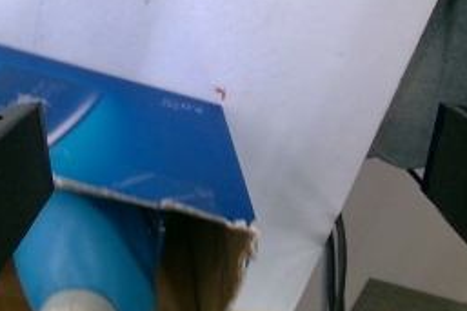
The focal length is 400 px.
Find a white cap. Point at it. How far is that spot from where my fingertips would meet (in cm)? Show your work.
Where the fingertips would meet: at (235, 133), depth ≈ 11.4 cm
White cap: at (75, 308), depth ≈ 15.8 cm
Ahead = object depth − fingertip depth = 15.8 − 11.4 = 4.4 cm
Right of the fingertips ≈ -6.1 cm
Down from the fingertips ≈ 7.3 cm
Total distance = √(ahead² + right² + down²) = √(4.4² + (-6.1)² + 7.3²) = 10.5 cm
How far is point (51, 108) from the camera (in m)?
0.22
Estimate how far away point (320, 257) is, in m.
0.40
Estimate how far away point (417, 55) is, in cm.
40.1
